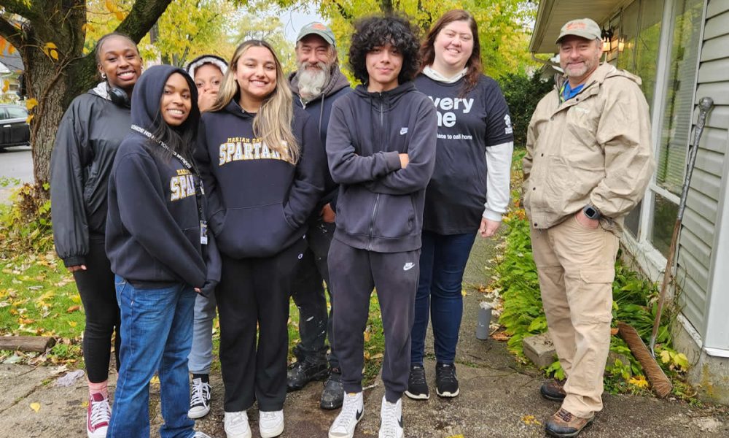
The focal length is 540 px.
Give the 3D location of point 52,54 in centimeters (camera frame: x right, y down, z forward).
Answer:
(-353, -186, 609)

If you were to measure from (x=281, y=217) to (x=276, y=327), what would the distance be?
613mm

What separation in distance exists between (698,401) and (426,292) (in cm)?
175

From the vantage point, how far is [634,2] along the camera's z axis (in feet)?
21.7

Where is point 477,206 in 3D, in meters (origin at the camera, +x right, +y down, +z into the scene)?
(0.65, -0.07, 3.08)

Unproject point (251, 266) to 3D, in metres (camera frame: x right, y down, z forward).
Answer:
(-0.59, 0.25, 2.81)

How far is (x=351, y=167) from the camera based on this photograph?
2.57 metres

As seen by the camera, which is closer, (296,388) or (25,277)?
(296,388)

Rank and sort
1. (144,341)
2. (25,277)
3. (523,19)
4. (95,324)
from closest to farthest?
(144,341) → (95,324) → (25,277) → (523,19)

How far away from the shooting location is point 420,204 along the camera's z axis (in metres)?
2.76

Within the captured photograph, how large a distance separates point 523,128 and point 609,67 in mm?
17658

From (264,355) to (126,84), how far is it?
1662mm

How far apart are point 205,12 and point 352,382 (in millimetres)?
13927

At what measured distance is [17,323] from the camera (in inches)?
185

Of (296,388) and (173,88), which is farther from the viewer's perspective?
(296,388)

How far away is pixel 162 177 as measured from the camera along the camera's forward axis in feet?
8.00

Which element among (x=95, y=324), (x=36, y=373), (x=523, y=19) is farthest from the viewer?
(x=523, y=19)

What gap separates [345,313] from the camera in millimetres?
2811

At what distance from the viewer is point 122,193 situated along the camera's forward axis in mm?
2322

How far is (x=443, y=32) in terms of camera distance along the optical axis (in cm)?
296

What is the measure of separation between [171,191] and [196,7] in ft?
41.4

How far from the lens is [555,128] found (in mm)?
2994
